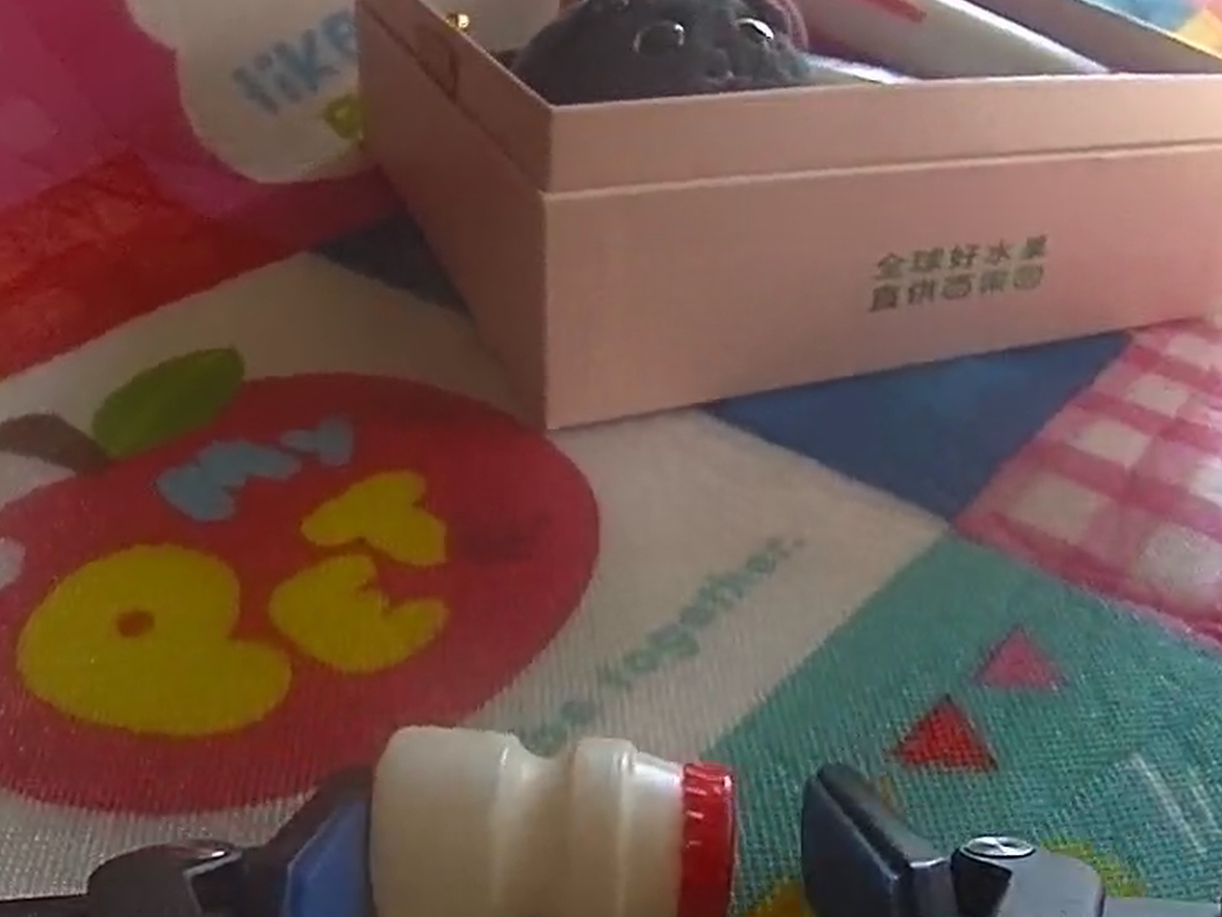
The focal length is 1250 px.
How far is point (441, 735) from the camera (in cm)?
13.9
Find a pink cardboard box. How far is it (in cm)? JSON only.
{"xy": [636, 258], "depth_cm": 24.0}
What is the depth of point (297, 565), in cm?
22.0
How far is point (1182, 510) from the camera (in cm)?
23.2
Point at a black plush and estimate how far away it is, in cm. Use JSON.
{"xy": [628, 39], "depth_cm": 24.0}
